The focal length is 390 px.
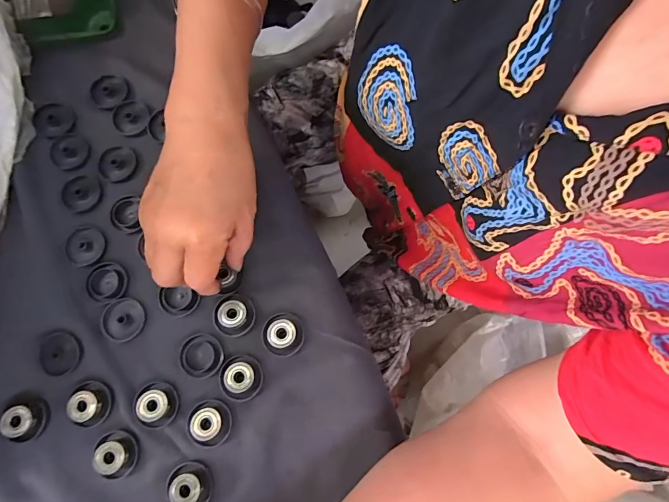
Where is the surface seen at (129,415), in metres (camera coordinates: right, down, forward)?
(-0.159, 0.128, 0.300)

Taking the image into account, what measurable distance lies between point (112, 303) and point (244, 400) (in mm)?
133

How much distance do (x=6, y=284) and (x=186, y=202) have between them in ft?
0.65

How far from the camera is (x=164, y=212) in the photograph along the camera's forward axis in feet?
0.80

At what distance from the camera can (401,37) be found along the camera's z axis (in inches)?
9.66

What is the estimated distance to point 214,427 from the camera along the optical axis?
11.26 inches

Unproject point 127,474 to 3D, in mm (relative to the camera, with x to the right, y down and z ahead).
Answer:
(-155, 167, 289)

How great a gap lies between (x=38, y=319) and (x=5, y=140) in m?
0.16

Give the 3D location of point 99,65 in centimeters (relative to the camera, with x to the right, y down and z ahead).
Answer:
(-21.9, -17.3, 36.1)

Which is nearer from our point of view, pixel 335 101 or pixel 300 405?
pixel 300 405

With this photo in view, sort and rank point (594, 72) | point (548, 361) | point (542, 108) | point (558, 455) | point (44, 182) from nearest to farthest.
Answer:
point (594, 72) → point (542, 108) → point (558, 455) → point (548, 361) → point (44, 182)

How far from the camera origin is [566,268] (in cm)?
25.4

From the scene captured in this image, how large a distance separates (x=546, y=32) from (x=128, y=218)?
320 mm

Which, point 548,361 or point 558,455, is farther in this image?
point 548,361

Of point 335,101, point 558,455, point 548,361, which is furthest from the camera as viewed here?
point 335,101

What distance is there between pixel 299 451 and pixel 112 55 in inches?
15.38

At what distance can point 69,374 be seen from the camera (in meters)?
0.30

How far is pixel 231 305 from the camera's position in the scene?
0.31 metres

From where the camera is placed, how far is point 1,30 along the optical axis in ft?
1.08

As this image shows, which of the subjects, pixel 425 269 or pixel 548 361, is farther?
pixel 425 269

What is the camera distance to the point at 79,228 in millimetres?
330

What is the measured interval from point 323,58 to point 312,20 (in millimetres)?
41

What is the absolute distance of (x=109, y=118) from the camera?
35.2cm
